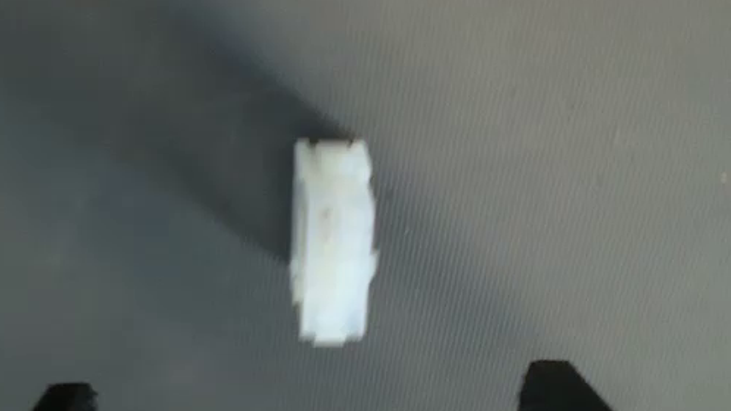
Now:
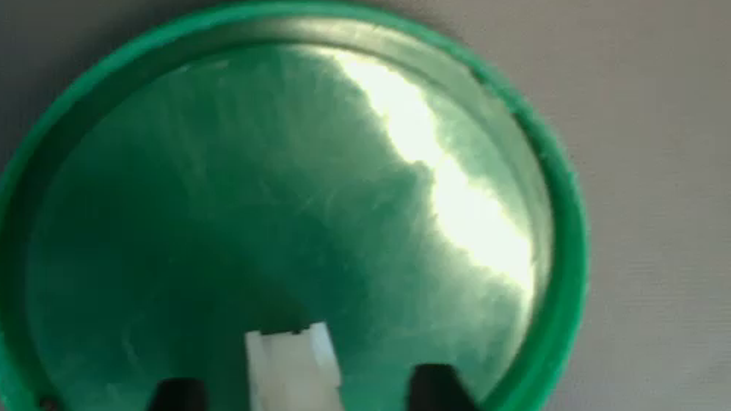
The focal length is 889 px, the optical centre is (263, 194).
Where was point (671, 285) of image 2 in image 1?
out of view
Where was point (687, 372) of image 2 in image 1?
out of view
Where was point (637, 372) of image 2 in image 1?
out of view
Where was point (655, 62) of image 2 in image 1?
out of view
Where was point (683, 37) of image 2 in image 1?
out of view
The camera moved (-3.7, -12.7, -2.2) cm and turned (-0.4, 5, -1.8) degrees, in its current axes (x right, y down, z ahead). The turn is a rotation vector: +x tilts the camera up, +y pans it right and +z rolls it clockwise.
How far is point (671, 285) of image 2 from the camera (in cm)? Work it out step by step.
Match in image 1: out of view, so can't triangulate
Estimated depth ≈ 14.3 cm
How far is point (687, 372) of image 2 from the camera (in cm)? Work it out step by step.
Match in image 1: out of view, so can't triangulate
Estimated depth ≈ 15.0 cm
